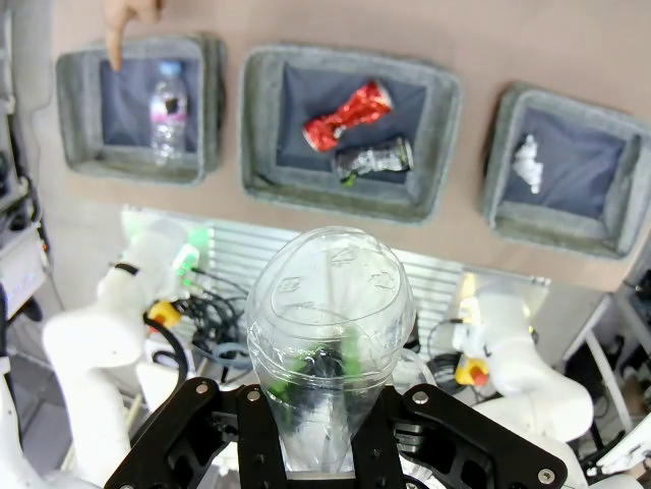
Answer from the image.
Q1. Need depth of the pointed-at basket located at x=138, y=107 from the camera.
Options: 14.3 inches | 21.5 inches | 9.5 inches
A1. 21.5 inches

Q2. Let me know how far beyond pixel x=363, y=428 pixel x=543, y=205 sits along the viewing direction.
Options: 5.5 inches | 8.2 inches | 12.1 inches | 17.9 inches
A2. 17.9 inches

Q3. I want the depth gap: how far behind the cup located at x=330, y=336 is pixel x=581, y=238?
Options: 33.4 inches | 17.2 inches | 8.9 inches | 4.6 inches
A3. 17.2 inches

